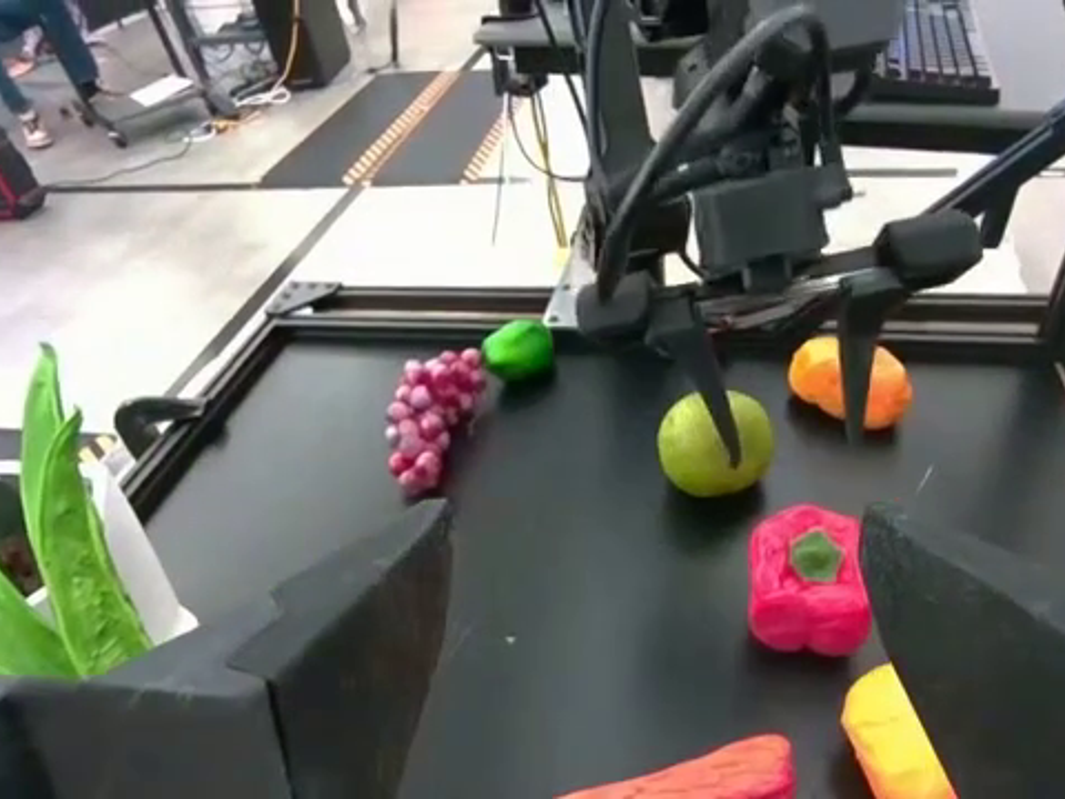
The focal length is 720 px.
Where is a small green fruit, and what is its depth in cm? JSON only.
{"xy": [693, 456], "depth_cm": 47.7}
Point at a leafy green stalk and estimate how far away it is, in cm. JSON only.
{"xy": [96, 620], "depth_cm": 21.5}
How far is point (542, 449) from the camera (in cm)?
56.9
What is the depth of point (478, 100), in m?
3.41
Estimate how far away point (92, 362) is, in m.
2.16
